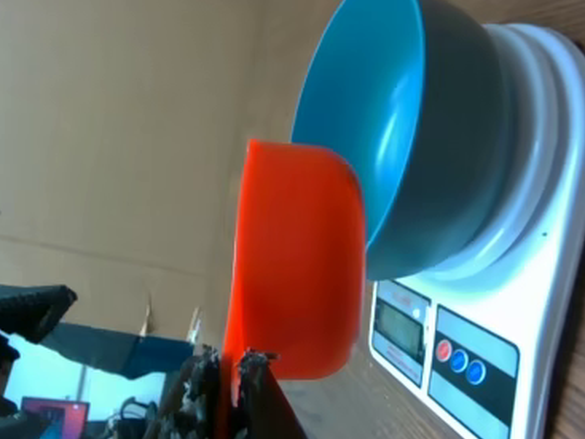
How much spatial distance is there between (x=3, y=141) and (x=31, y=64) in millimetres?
158

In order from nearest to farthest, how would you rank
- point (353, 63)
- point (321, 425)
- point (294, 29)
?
point (353, 63), point (321, 425), point (294, 29)

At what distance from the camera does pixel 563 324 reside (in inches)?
10.14

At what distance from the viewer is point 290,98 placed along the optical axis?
74.6 centimetres

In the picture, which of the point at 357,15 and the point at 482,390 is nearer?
the point at 482,390

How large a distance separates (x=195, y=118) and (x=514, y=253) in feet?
2.86

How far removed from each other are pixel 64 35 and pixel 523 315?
3.128 feet

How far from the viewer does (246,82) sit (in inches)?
41.70

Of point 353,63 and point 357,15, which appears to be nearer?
point 357,15

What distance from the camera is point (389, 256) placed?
0.24m

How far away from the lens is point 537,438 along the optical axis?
0.25 metres

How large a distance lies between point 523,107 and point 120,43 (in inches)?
35.35

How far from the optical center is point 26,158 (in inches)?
38.03

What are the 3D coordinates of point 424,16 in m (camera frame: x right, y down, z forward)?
(0.054, -0.084, 0.215)

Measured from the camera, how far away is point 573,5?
28.5 cm

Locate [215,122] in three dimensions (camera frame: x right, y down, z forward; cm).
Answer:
(-16.1, -20.2, 106.0)

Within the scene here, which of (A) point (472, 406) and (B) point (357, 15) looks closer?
(A) point (472, 406)

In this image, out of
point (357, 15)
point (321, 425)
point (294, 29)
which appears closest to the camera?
point (357, 15)

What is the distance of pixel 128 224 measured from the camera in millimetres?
1056

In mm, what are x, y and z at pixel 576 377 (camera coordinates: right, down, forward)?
(126, 70, 247)

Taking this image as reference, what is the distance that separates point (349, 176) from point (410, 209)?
0.329 ft

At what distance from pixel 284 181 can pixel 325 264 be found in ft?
0.07

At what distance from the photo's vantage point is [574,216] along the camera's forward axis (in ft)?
0.79
